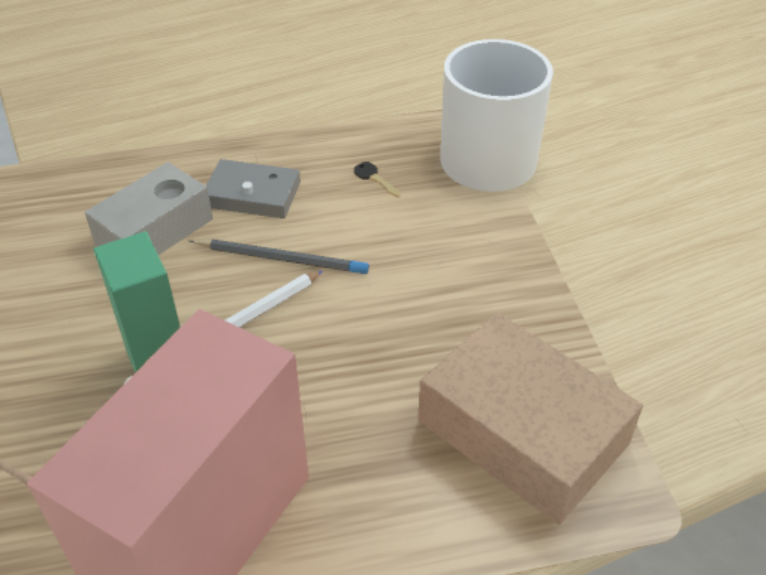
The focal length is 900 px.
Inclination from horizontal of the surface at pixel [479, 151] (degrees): 89 degrees
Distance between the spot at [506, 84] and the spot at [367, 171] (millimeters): 136 millimeters
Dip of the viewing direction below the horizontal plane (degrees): 46 degrees
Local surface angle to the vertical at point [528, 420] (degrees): 90 degrees
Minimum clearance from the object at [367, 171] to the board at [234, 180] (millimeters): 45 millimeters
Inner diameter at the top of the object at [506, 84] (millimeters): 75 millimeters
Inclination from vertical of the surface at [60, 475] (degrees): 90 degrees
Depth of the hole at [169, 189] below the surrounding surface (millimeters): 9 millimeters
